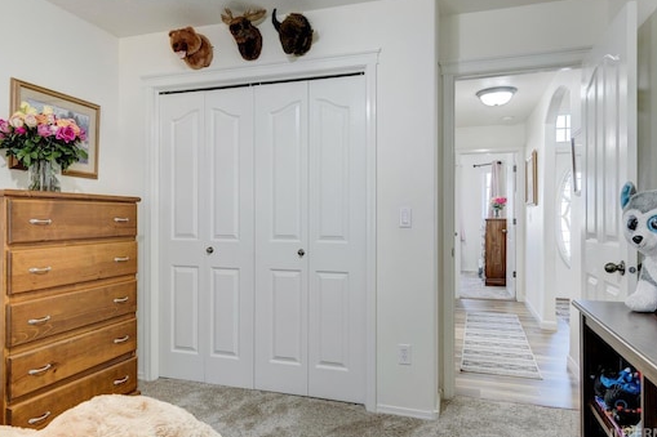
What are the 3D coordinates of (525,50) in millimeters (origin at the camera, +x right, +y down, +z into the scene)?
(1189, -1012, 2587)

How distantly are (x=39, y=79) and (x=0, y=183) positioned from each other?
0.66m

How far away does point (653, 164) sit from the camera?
192 centimetres

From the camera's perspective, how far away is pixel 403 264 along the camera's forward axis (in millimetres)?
2503

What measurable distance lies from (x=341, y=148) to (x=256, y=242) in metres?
0.83

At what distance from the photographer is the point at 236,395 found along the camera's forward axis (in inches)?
108

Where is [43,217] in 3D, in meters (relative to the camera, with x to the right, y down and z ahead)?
(-1.35, -0.01, 2.01)

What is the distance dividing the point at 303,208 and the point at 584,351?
67.0 inches

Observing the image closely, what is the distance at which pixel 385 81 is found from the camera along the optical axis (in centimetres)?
253

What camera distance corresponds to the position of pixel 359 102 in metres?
2.62

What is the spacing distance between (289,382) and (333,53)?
6.87 feet

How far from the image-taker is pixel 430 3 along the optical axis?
243 centimetres

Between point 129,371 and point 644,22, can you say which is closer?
point 644,22

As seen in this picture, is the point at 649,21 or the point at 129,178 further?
the point at 129,178

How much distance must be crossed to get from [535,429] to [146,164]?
294 cm

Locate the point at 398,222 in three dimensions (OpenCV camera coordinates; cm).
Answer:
(41, 2, 251)

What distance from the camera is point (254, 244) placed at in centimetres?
283

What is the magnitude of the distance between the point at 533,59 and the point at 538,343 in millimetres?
2677

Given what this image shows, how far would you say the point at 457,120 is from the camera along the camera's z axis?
19.2ft

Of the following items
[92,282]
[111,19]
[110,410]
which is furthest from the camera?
[111,19]

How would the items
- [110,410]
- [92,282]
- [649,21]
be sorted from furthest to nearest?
[92,282]
[649,21]
[110,410]

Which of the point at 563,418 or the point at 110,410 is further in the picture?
the point at 563,418

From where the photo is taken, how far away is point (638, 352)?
3.40 feet
